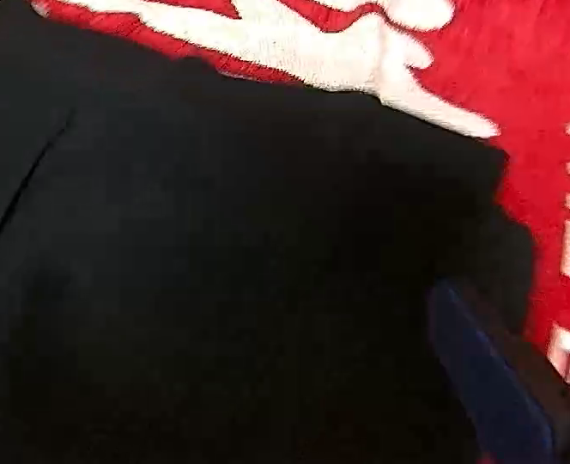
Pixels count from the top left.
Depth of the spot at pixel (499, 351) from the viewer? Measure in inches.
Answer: 3.5 in.
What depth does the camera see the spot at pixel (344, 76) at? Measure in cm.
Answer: 24.2 cm.
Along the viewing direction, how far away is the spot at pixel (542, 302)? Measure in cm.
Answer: 19.4 cm.
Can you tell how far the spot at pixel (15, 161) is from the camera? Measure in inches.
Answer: 5.7 in.
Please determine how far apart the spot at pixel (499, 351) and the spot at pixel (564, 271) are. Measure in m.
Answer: 0.136 m.
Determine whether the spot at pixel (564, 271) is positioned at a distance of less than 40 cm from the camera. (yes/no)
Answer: Yes.
